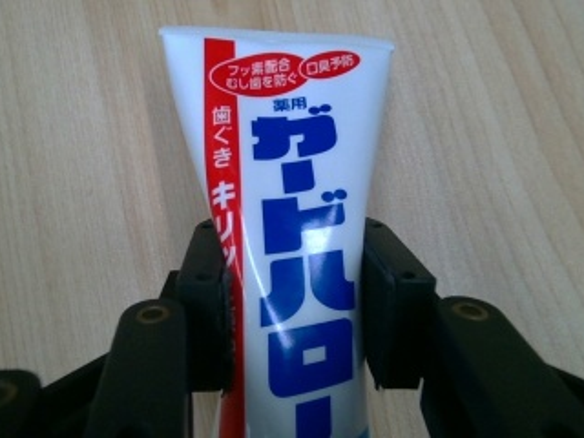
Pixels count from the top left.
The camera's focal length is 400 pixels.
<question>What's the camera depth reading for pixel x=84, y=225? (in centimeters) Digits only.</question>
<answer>11.2</answer>
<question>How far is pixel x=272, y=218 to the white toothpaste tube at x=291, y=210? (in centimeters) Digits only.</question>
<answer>0.4</answer>
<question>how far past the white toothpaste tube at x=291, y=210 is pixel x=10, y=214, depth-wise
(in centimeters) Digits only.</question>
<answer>3.1</answer>
